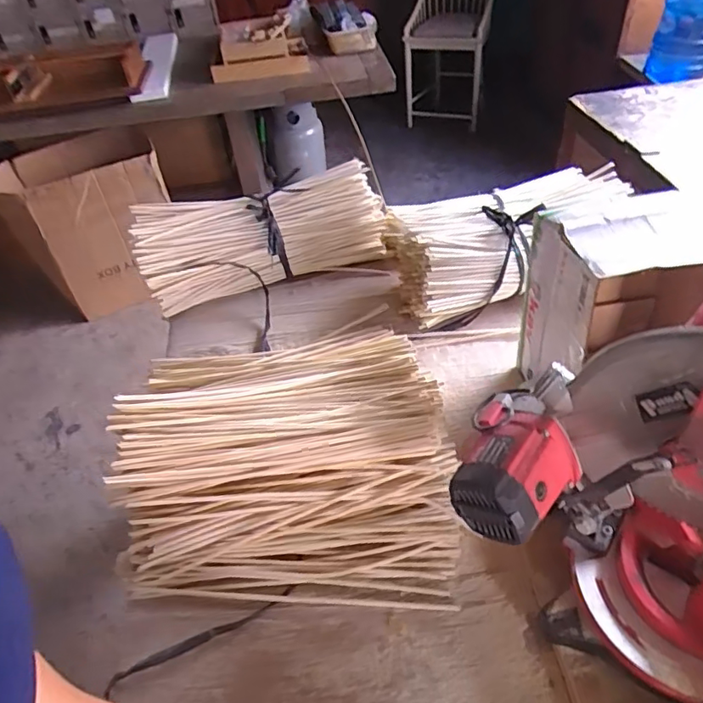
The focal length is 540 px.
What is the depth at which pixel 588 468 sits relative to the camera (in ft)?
1.999

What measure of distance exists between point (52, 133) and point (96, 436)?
118.7 centimetres

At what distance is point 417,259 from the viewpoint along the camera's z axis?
1067mm

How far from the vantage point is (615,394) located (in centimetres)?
52.5

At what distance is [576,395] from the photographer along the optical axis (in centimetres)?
56.0

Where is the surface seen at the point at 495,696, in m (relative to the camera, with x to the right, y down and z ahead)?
(0.174, 0.417, 0.651)

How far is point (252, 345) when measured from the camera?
1.112 metres

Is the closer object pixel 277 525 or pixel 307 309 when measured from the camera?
pixel 277 525

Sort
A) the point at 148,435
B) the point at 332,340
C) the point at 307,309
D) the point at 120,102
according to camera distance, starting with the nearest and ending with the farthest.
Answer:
1. the point at 148,435
2. the point at 332,340
3. the point at 307,309
4. the point at 120,102

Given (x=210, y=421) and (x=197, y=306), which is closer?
(x=210, y=421)

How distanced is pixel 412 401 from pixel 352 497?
17.0 centimetres

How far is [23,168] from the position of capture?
2.148m

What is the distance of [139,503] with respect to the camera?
0.770m

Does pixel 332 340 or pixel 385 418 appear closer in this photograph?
pixel 385 418

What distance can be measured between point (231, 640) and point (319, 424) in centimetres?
31.1

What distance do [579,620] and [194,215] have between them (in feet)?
3.287

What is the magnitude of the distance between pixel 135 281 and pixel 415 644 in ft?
6.089

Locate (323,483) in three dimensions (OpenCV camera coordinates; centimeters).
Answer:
(-4.2, 19.4, 79.3)

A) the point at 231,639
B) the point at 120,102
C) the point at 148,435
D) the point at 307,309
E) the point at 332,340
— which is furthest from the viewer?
the point at 120,102

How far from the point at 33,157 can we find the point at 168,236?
136.9cm

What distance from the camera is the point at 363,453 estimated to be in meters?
0.786

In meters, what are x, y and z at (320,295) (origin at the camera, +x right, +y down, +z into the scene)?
(-0.069, -0.124, 1.207)

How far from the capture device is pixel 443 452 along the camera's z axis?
803mm
